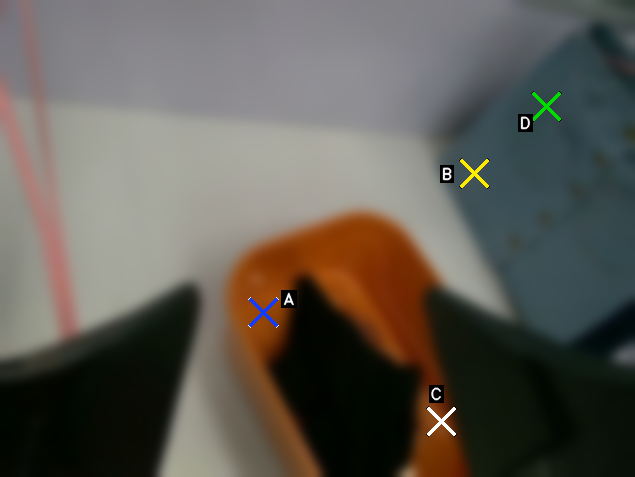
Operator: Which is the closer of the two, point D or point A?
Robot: point A
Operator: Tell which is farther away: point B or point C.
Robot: point B
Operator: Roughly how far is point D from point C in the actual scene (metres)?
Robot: 0.564
